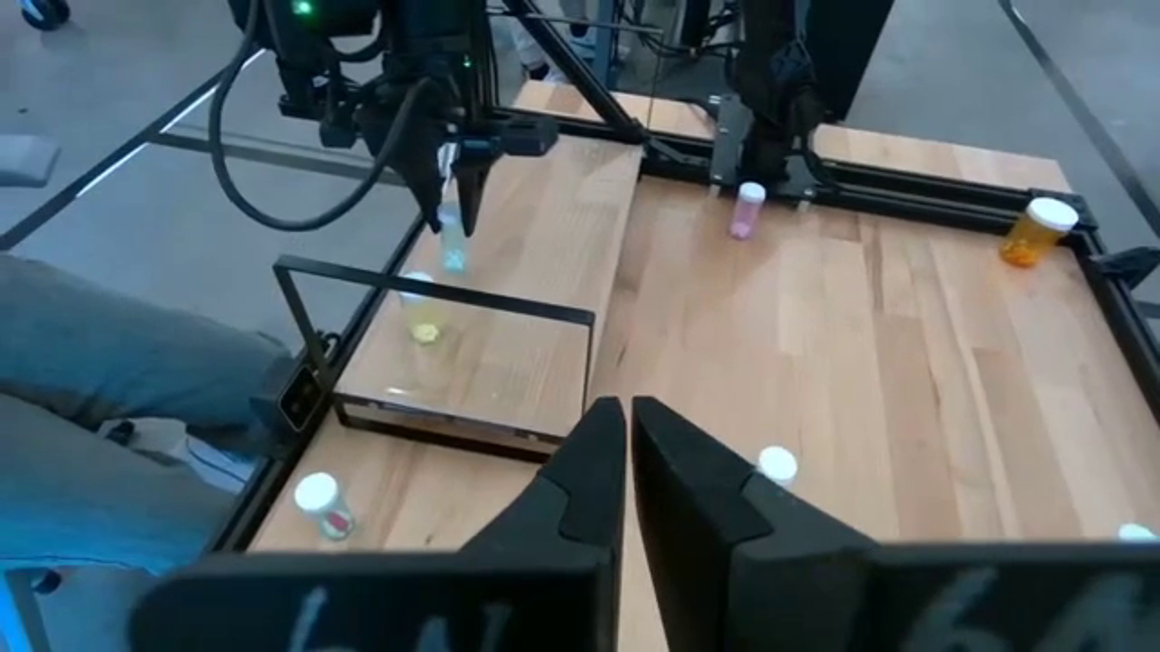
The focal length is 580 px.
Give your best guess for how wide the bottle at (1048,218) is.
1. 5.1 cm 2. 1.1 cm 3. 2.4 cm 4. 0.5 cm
1
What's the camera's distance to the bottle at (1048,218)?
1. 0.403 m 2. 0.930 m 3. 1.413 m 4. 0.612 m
4
